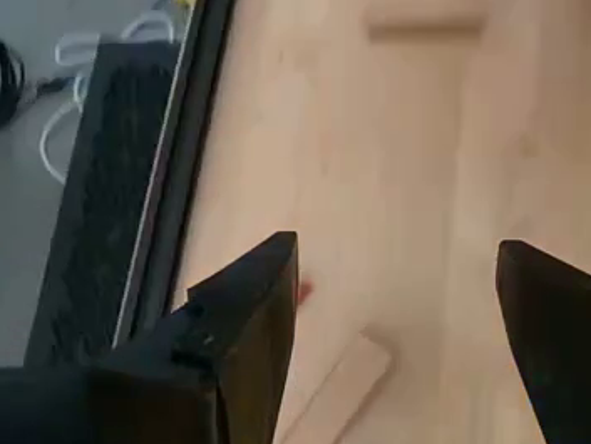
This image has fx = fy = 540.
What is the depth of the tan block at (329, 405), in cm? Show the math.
Real size: about 2.6 cm
Endpoints: (313, 394), (353, 422)
Apparent size = sqrt((353 - 313)^2 + (422 - 394)^2) = 49 px
Distance = focal length * real size / apparent size = 540 * 2.6 / 49 = 28.7 cm
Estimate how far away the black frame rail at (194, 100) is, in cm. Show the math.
Real size: about 2.5 cm
Endpoints: (171, 95), (212, 104)
Apparent size = sqrt((212 - 171)^2 + (104 - 95)^2) = 42 px
Distance = focal length * real size / apparent size = 540 * 2.5 / 42 = 32.1 cm
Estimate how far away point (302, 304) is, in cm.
31.9
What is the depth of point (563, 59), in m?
0.351
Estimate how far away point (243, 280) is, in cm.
8.3
